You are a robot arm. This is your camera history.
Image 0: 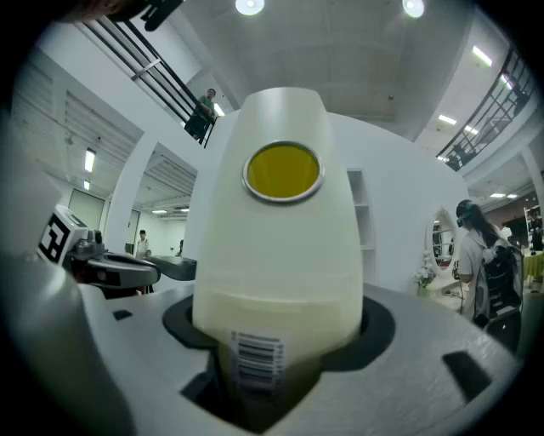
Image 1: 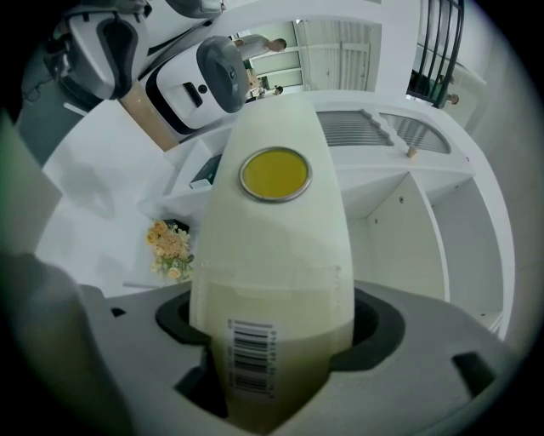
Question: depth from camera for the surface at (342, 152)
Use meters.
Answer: 0.21 m

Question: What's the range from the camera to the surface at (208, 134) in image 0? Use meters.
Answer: 2.18 m

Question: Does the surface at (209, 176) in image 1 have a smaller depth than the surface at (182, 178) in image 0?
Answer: yes

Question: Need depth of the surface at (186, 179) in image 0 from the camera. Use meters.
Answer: 2.23 m

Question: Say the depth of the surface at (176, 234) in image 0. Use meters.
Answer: 4.61 m

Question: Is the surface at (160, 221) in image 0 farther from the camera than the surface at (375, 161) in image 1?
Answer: yes

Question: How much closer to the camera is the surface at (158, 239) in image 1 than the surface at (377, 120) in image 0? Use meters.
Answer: 2.80 m

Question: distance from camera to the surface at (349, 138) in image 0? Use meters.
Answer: 1.27 m

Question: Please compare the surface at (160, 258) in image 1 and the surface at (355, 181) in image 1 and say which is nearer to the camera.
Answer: the surface at (355, 181) in image 1

